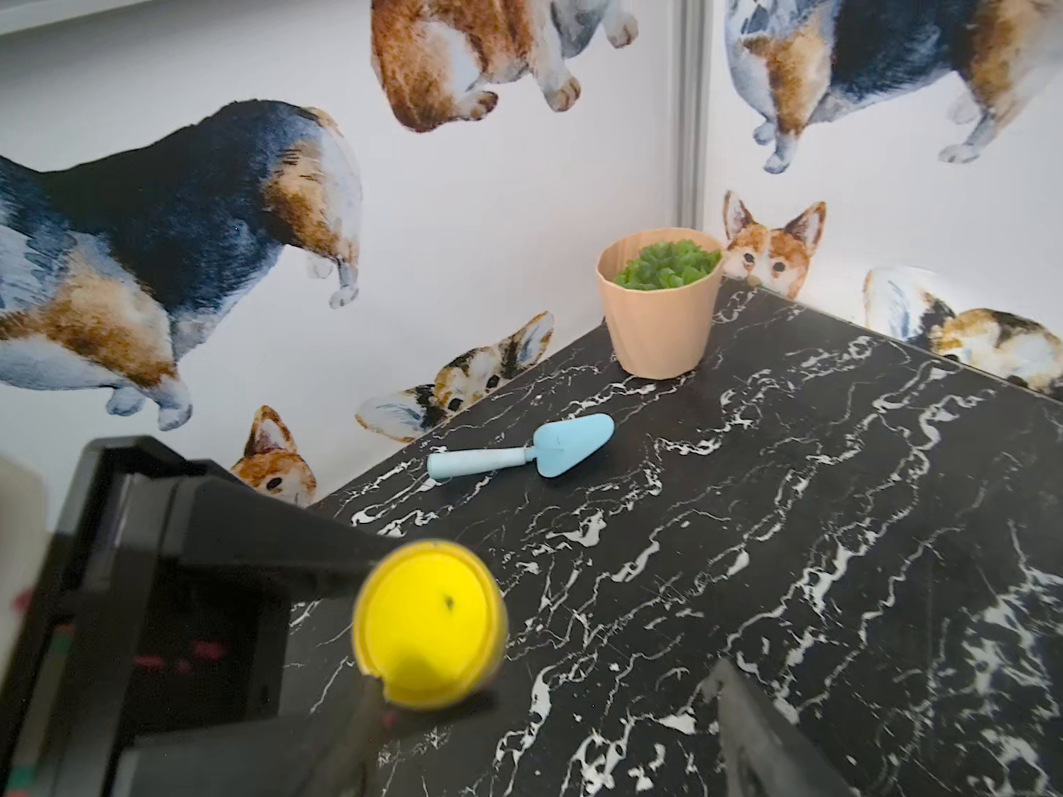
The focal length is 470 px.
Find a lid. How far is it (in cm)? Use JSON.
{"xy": [429, 628], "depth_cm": 9.8}
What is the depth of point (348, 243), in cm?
46.4
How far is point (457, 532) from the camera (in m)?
0.46
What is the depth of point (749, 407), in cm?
50.0
